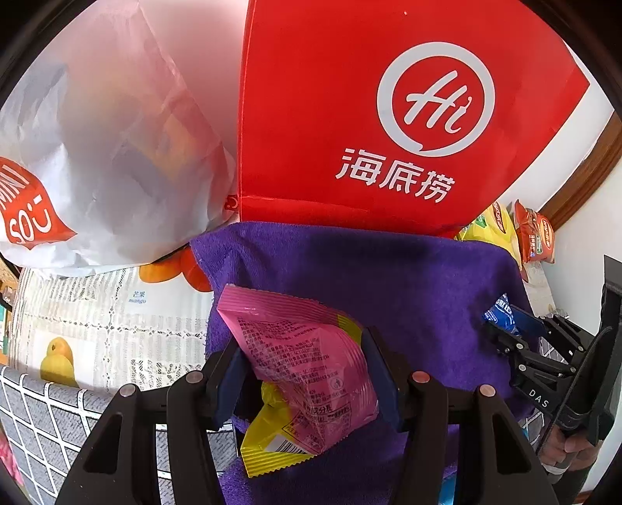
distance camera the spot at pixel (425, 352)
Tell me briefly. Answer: Measured from the camera, the spot at pixel (425, 352) is 18.3 cm away.
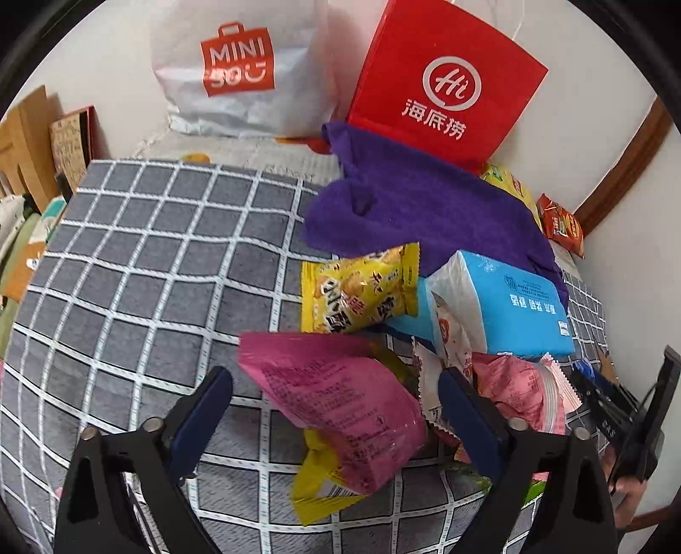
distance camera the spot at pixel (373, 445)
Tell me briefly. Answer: Measured from the camera, the spot at pixel (373, 445) is 9.2 cm away.
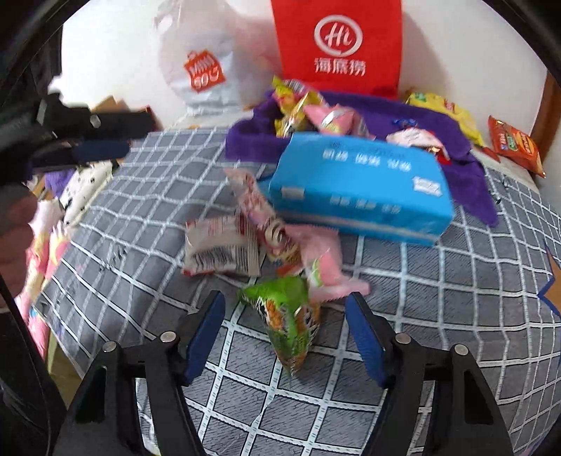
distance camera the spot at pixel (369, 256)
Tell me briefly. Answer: Measured from the camera, the spot at pixel (369, 256) is 18.0 cm away.
